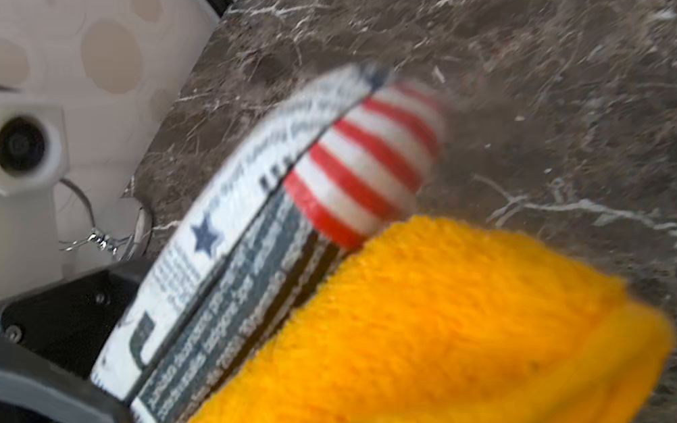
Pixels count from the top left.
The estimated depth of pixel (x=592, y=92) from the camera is 0.39 m.
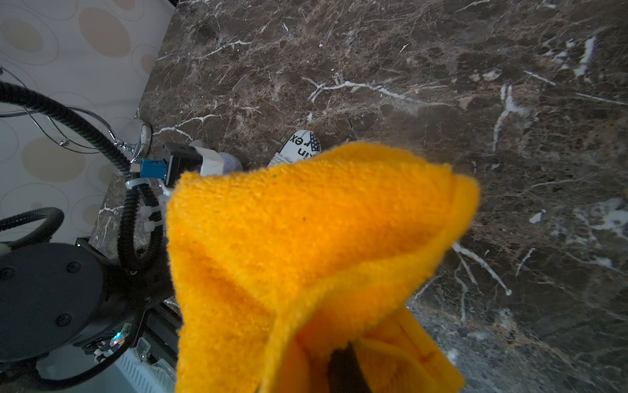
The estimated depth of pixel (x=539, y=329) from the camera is 0.18 m.
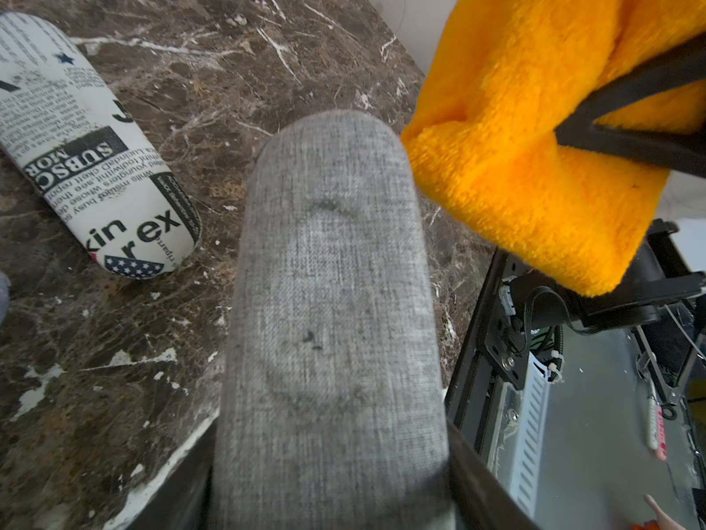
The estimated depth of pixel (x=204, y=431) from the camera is 0.08 m.
